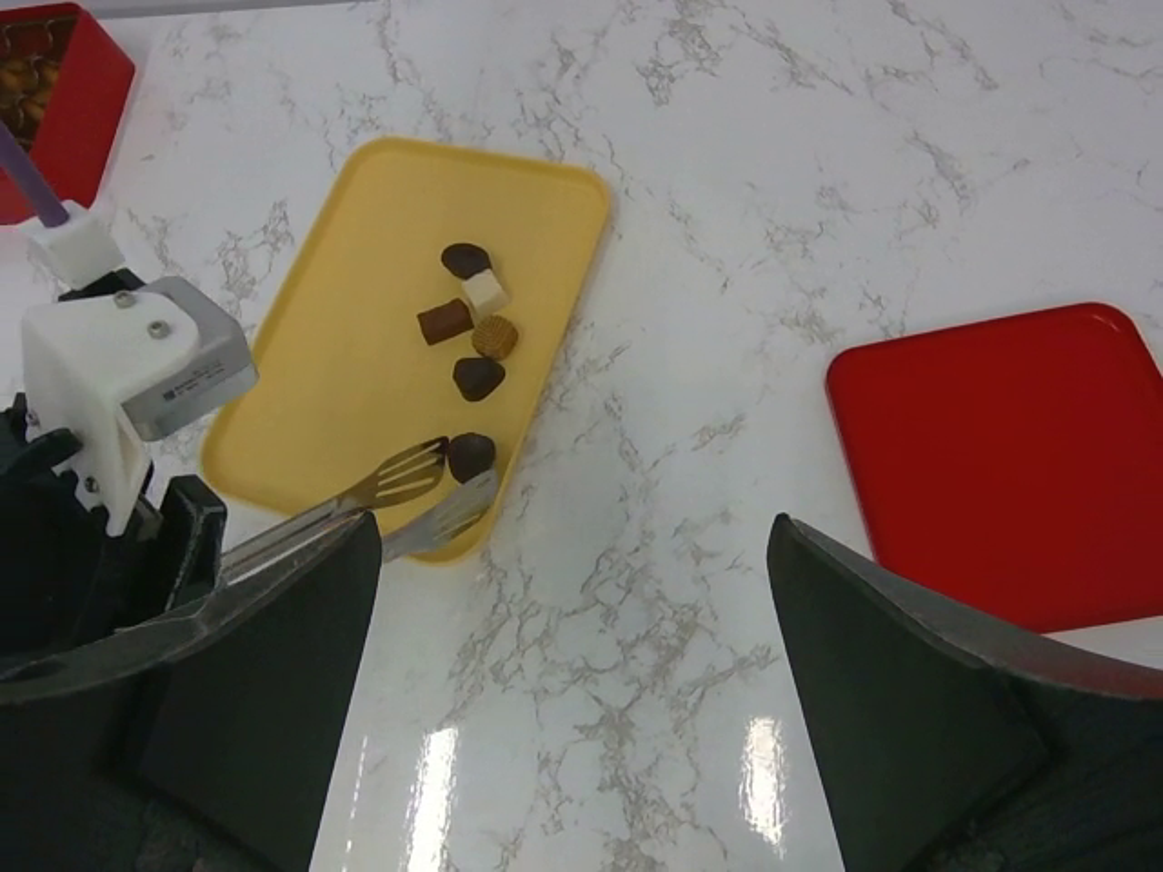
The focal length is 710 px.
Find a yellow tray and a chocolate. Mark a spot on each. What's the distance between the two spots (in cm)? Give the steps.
Yellow tray: at (353, 389), depth ~ 49.9 cm
Chocolate: at (449, 318), depth ~ 49.5 cm
Offset in the image plane ~ 8.4 cm
Depth offset = 49.9 - 49.5 = 0.4 cm
Distance = sqrt(offset in the image plane**2 + depth offset**2) = sqrt(8.4**2 + 0.4**2) = 8.4 cm
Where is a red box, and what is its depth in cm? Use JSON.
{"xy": [82, 109], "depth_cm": 59.5}
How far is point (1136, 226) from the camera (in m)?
0.457
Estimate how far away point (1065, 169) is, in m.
0.478
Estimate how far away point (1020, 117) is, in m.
0.498
